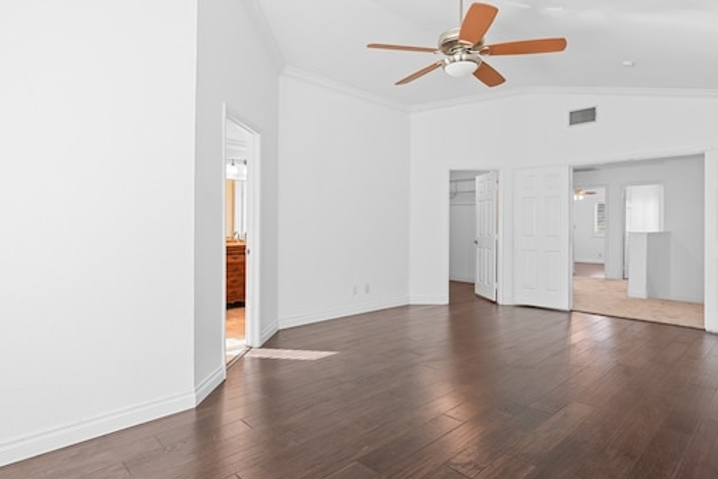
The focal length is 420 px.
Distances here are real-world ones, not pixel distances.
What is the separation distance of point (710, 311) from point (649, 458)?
3.66 m

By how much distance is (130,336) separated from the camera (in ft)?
8.66

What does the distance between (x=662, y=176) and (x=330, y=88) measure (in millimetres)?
6794

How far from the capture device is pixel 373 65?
4999 millimetres

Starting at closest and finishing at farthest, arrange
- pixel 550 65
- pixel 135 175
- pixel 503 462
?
1. pixel 503 462
2. pixel 135 175
3. pixel 550 65

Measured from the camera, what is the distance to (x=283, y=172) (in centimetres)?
503

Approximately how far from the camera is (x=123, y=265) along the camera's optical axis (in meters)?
2.59

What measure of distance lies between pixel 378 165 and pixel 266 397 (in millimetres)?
3927

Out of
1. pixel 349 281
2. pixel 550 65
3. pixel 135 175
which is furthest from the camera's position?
pixel 349 281

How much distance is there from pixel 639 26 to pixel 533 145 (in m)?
2.91

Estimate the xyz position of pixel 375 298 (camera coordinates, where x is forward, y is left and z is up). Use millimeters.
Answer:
(6077, -264, -857)

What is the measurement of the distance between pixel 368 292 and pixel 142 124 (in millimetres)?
3945

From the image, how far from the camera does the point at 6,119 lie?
2.24 m

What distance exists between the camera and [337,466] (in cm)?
213

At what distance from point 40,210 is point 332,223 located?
11.3 ft

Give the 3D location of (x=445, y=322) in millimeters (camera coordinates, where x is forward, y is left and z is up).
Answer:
(5259, -1116, -1058)

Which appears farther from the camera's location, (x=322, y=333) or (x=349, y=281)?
(x=349, y=281)

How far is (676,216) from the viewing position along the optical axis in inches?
277

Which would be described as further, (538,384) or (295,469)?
(538,384)

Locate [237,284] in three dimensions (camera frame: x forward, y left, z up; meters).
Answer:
(6.58, 1.86, -0.69)

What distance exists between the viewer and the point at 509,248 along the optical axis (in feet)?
20.6

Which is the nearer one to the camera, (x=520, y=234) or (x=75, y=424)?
(x=75, y=424)

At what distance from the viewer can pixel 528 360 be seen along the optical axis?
12.1 ft
